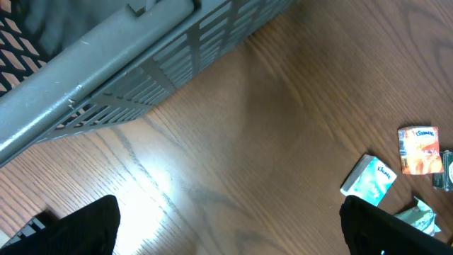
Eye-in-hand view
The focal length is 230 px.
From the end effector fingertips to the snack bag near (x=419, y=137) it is 39.5 cm.
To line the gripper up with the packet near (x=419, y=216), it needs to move 30.0 cm to the right.
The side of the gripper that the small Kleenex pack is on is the right.
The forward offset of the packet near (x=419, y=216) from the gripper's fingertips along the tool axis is 18.9 cm.
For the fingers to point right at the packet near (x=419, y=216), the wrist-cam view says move down.
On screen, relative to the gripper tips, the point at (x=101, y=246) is lower.
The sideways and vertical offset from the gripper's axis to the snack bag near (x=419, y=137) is 29.7 cm to the right and 9.7 cm down.
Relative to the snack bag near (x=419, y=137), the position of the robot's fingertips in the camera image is lower.
